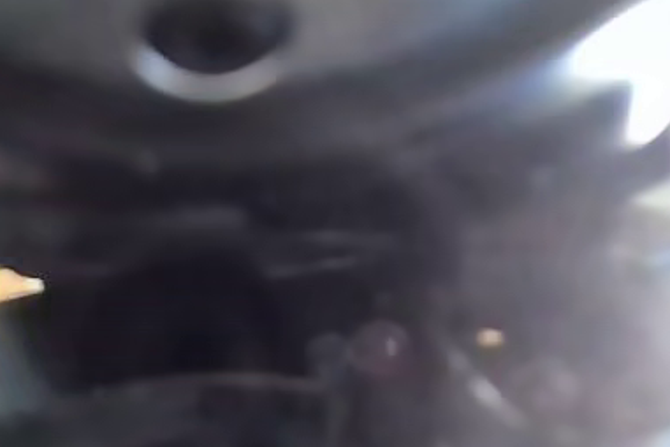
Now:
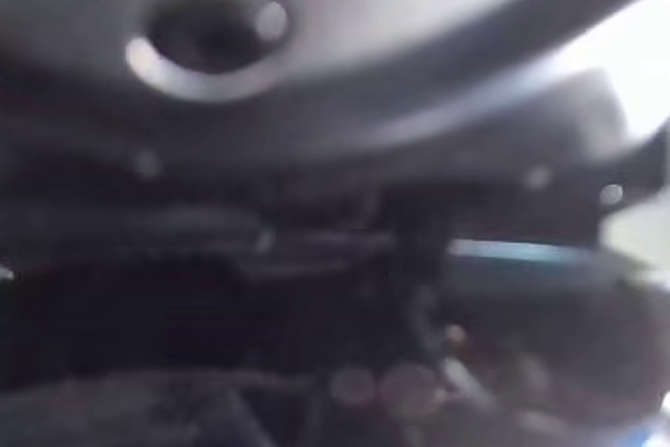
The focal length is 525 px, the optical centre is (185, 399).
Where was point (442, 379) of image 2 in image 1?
moved
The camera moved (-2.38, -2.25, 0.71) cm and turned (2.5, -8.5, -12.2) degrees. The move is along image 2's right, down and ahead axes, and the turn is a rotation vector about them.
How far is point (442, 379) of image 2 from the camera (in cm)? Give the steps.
In image 1: it moved, so can't triangulate
Estimated depth ≈ 5.7 cm
